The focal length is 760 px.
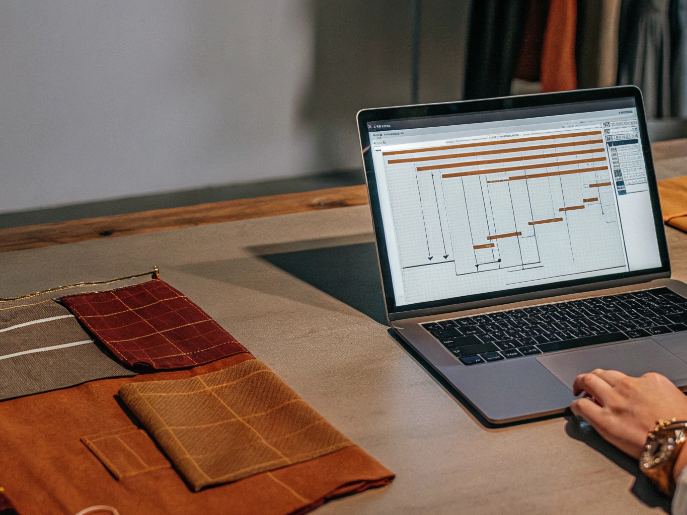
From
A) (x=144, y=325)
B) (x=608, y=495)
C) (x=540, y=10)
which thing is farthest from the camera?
(x=540, y=10)

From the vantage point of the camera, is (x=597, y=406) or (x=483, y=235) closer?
(x=597, y=406)

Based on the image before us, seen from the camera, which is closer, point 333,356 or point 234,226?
point 333,356

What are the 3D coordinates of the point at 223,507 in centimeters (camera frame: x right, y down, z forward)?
(-9, 20, 59)

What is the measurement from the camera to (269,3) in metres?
2.96

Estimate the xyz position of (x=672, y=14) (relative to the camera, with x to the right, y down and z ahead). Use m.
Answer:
(1.06, -0.78, 2.42)

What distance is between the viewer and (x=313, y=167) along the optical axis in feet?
10.8

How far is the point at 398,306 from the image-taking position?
0.91 m

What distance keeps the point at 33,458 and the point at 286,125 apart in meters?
2.63

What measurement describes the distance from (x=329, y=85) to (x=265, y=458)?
106 inches

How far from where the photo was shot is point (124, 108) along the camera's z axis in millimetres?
2876

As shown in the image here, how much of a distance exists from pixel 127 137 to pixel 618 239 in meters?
2.30

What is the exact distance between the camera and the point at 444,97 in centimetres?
334

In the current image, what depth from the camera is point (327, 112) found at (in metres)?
3.23

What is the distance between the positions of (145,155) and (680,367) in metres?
2.50

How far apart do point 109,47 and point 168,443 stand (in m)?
2.43

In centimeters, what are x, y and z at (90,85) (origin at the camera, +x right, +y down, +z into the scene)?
(-94, -64, 280)

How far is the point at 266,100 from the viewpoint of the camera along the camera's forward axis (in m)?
3.10

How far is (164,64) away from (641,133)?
7.27ft

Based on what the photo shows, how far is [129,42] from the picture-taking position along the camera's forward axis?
281 centimetres

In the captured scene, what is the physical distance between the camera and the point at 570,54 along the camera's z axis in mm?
2329

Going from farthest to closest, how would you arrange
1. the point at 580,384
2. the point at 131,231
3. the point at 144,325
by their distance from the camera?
the point at 131,231
the point at 144,325
the point at 580,384
